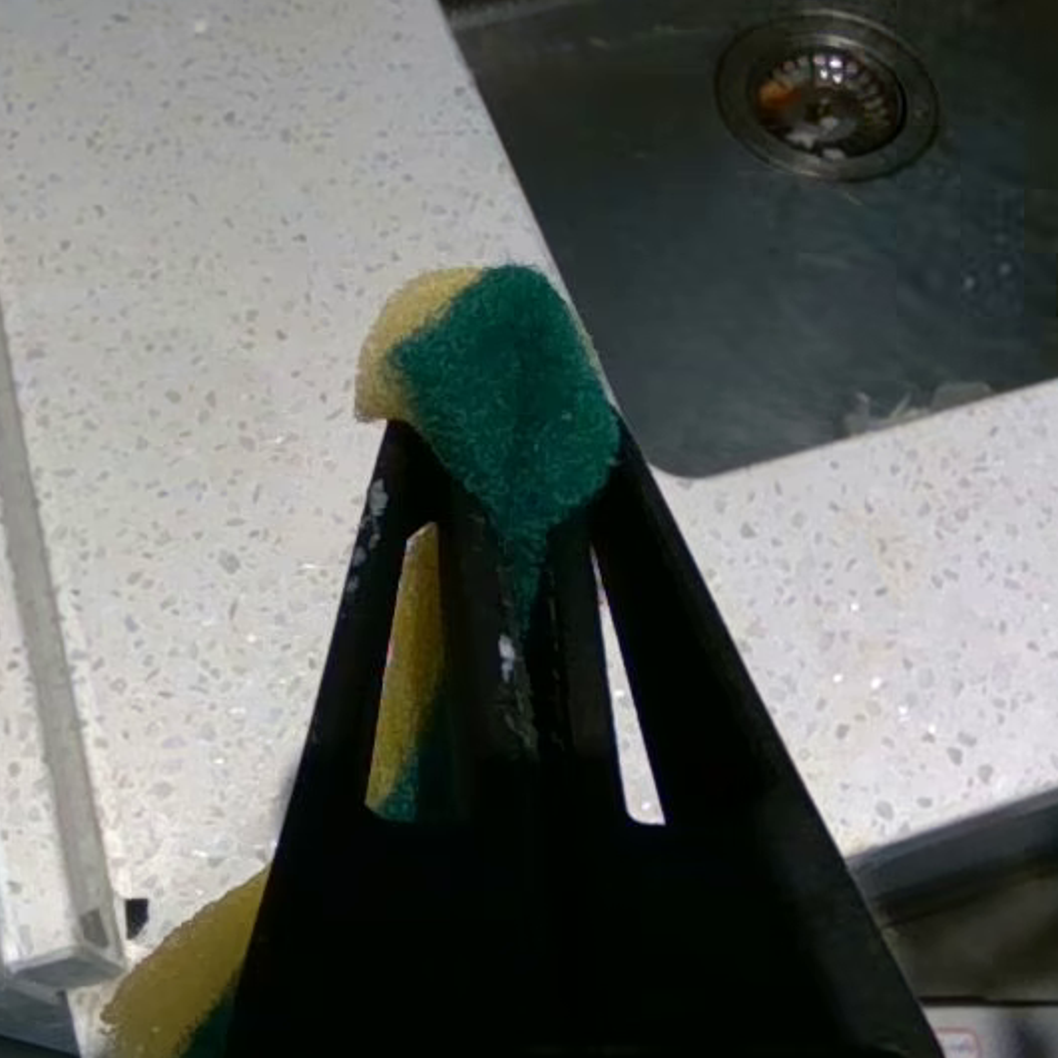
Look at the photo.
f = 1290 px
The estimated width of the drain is 12.0 centimetres.
